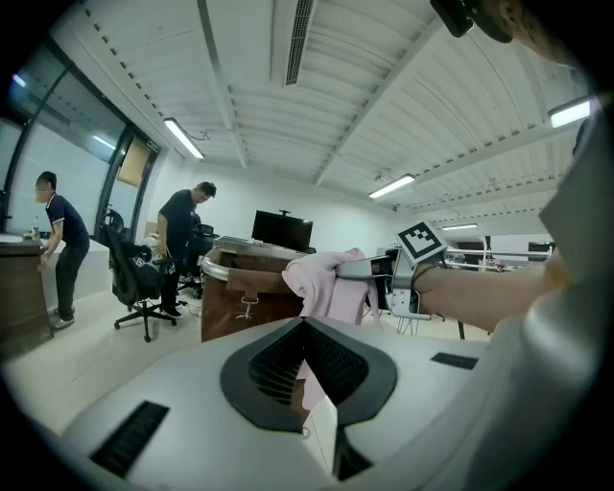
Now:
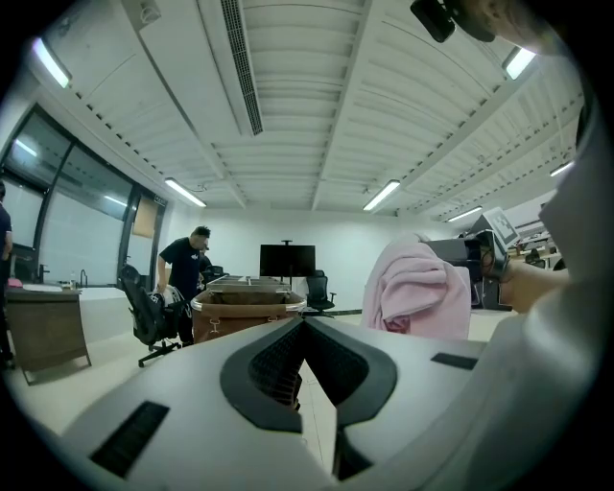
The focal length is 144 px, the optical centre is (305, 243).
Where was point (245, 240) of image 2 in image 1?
[239, 202]
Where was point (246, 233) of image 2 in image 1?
[241, 195]
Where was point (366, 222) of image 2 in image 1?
[365, 210]
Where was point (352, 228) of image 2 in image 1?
[352, 213]
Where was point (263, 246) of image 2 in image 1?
[259, 213]
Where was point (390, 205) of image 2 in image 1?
[394, 199]
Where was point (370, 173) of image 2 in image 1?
[386, 161]
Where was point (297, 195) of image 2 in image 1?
[305, 165]
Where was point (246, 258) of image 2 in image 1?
[238, 222]
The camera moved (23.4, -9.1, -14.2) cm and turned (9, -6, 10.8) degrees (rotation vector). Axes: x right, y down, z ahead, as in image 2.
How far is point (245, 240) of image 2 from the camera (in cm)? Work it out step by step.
Same point in image 1: (239, 202)
Lens distortion: small
Corrected for the turn = (239, 202) rotated by (-9, 6, -10.8) degrees = (254, 237)
Disparity in x = 254 - 245 = 9 px, too small to triangulate
Estimated depth ≈ 362.1 cm
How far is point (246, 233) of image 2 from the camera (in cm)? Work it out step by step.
Same point in image 1: (241, 195)
Lens distortion: small
Corrected for the turn = (241, 195) rotated by (-9, 6, -10.8) degrees = (255, 231)
Disparity in x = 255 - 246 = 9 px, too small to triangulate
Estimated depth ≈ 365.6 cm
